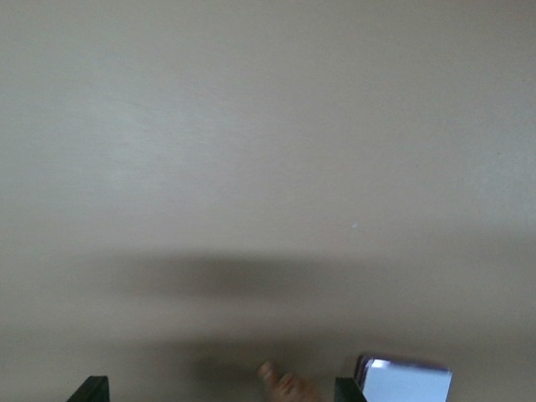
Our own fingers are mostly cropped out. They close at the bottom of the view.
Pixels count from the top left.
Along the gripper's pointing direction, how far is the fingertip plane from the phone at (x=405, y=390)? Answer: Around 12.9 cm.
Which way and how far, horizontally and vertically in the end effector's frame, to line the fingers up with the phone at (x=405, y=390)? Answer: Right by 13.4 cm, down by 6.6 cm.
